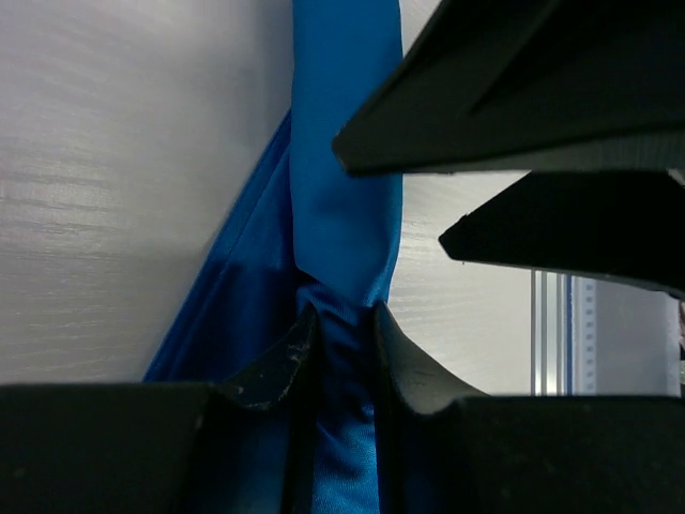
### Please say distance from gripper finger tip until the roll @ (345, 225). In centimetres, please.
3.3cm.

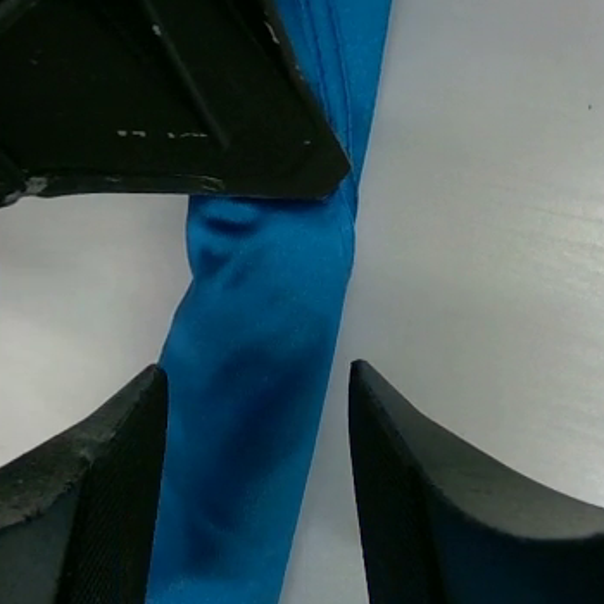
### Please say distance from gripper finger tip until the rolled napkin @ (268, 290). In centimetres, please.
2.4cm.

